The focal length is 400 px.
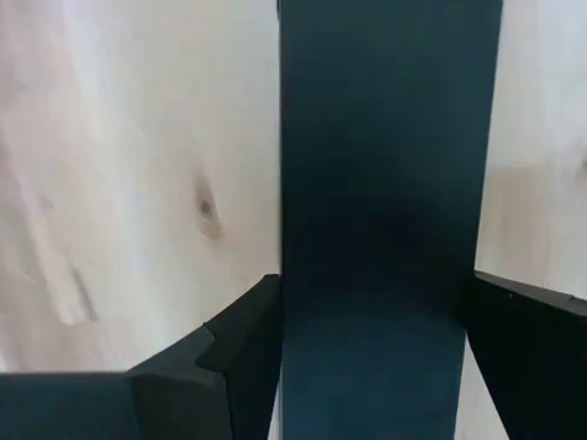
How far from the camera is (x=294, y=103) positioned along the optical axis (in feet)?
0.292

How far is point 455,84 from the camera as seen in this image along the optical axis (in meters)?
0.085

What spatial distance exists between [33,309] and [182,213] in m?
0.093

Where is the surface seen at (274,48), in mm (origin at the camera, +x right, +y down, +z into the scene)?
(-7, -66, 154)

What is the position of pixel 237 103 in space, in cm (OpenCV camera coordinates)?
(-2.2, -4.7, 16.1)

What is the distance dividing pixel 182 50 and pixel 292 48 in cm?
9.1

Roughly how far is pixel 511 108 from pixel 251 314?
12.6cm

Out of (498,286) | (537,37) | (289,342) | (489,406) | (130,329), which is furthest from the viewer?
(130,329)

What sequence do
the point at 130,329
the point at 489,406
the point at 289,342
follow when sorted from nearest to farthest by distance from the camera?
the point at 289,342
the point at 489,406
the point at 130,329

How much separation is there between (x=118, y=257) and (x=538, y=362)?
171 millimetres

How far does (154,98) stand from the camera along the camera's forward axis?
0.167 metres

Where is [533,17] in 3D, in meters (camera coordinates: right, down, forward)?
(0.086, -0.073, 0.134)

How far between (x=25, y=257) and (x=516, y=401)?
0.682 feet

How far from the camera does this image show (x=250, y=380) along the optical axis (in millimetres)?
71

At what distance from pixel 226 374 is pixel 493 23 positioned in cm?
8.7

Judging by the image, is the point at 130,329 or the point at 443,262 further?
the point at 130,329

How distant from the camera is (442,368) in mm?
104

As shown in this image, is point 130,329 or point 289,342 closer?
point 289,342

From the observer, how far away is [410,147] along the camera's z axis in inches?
3.49

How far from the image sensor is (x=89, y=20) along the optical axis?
0.540ft

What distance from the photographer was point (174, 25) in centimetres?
15.9

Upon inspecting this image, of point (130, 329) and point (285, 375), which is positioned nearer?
point (285, 375)

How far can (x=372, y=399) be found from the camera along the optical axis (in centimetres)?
10.7
